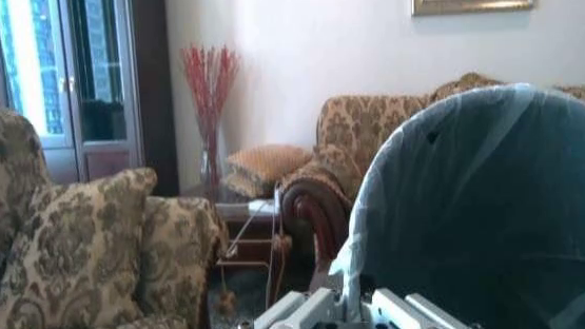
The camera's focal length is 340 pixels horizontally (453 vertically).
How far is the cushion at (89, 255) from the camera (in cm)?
106.0
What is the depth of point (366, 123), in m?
2.202
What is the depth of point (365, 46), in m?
2.470
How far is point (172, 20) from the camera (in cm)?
259.9
